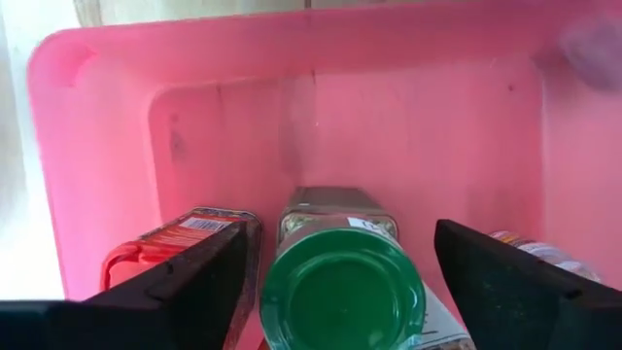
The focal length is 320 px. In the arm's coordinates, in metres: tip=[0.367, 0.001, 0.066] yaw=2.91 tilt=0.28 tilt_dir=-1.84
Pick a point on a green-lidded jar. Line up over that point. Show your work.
Green-lidded jar: pixel (342, 287)
Going straight down, the gripper lands at: (342, 232)
Gap right in the image ≈ -0.003 m
Gap up in the image ≈ -0.007 m
Image right, in the arm's axes = (cos(yaw), sin(yaw)) = (cos(2.91), sin(2.91)) = (-0.973, 0.230)
Image up, in the arm's axes = (-sin(yaw), cos(yaw)) = (-0.230, -0.973)
Move = gap right × image right + gap up × image up = -0.003 × (-0.973, 0.230) + (-0.007) × (-0.230, -0.973) = (0.005, 0.006) m
Target = tip + move = (0.367, 0.001) + (0.005, 0.006) = (0.372, 0.007) m
Distance to move = √(0.005² + 0.006²) = 0.008 m
Lined up to begin with (within 0.02 m)? 0.008 < 0.02, so yes
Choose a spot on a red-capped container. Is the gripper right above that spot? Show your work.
Red-capped container: pixel (170, 243)
Going straight down, the gripper lands at: (342, 232)
Gap right in the image ≈ -0.063 m
Gap up in the image ≈ -0.004 m
Image right, in the arm's axes = (cos(yaw), sin(yaw)) = (cos(2.91), sin(2.91)) = (-0.973, 0.230)
Image up, in the arm's axes = (-sin(yaw), cos(yaw)) = (-0.230, -0.973)
Move = gap right × image right + gap up × image up = -0.063 × (-0.973, 0.230) + (-0.004) × (-0.230, -0.973) = (0.062, -0.011) m
Target = tip + move = (0.367, 0.001) + (0.062, -0.011) = (0.429, -0.010) m
Distance to move = √(0.062² + (-0.011)²) = 0.063 m
Lined up (within 0.02 m)? 0.063 ≥ 0.02, so no
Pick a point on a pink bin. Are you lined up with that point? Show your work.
Pink bin: pixel (107, 126)
Going straight down, the gripper lands at: (342, 232)
Gap right in the image ≈ -0.114 m
Gap up in the image ≈ 0.042 m
Image right, in the arm's axes = (cos(yaw), sin(yaw)) = (cos(2.91), sin(2.91)) = (-0.973, 0.230)
Image up, in the arm's axes = (-sin(yaw), cos(yaw)) = (-0.230, -0.973)
Move = gap right × image right + gap up × image up = -0.114 × (-0.973, 0.230) + 0.042 × (-0.230, -0.973) = (0.101, -0.067) m
Target = tip + move = (0.367, 0.001) + (0.101, -0.067) = (0.468, -0.066) m
Distance to move = √(0.101² + (-0.067)²) = 0.121 m
Lined up (within 0.02 m)? 0.121 ≥ 0.02, so no
